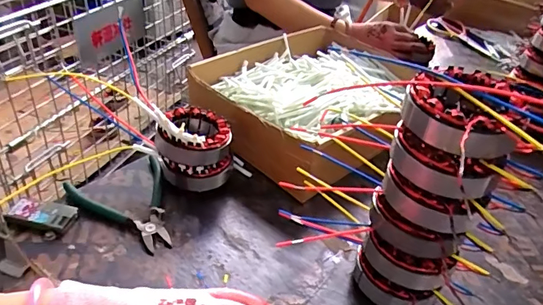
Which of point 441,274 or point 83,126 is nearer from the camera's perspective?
point 441,274

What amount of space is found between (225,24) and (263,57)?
48.0cm

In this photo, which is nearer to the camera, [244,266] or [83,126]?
[244,266]

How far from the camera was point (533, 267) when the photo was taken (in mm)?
510

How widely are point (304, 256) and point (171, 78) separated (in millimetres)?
1102

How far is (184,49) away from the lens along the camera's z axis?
55.77 inches

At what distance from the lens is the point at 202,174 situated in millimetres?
521

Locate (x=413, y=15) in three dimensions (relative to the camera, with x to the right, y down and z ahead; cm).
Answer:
(29.8, -28.7, 92.0)

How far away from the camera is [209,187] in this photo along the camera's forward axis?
20.99 inches

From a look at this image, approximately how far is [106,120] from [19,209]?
791 millimetres

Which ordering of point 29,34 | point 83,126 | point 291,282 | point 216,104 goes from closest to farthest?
1. point 291,282
2. point 216,104
3. point 29,34
4. point 83,126

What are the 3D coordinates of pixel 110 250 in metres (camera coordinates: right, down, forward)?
(-0.169, 0.103, 0.459)

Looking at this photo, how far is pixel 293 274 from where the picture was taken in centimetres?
46.1

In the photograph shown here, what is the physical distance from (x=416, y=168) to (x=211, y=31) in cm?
91.8

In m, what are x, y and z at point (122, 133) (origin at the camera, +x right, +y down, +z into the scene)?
(-0.429, -0.054, 1.264)

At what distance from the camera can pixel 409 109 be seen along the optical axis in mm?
336

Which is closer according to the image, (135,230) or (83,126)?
(135,230)

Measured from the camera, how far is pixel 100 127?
125.7cm

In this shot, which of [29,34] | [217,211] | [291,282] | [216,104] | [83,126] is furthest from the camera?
[83,126]

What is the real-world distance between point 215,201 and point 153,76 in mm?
959

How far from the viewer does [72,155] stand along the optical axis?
1.279 metres

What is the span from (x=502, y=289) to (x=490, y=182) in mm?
209

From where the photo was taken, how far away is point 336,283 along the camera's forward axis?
45.9 centimetres
